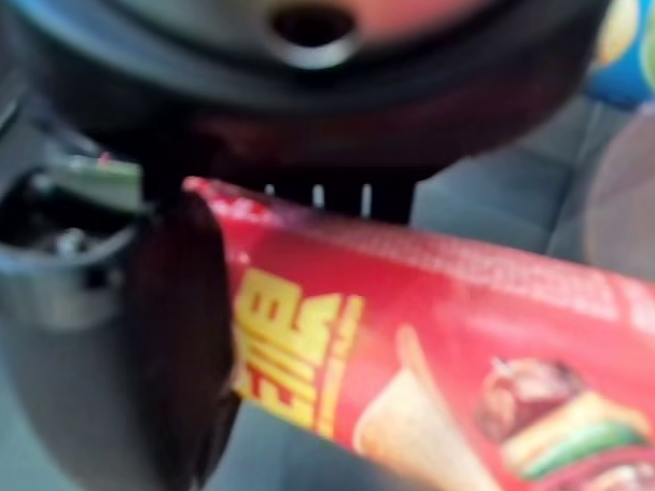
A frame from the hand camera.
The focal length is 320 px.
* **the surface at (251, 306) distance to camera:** 0.085m
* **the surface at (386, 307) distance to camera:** 0.080m
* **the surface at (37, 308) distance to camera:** 0.052m
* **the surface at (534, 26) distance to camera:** 0.046m
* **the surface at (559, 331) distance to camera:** 0.073m
